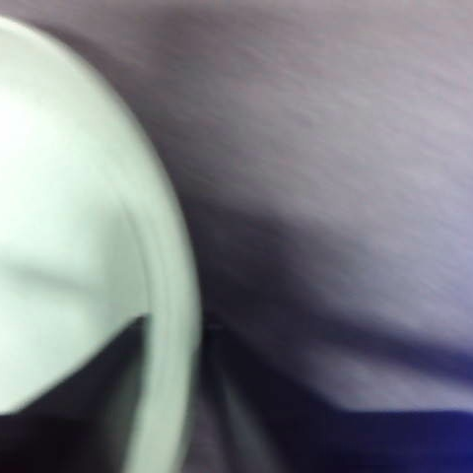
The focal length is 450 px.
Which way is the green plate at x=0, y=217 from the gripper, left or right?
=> left
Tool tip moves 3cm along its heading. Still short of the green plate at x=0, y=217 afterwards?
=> yes
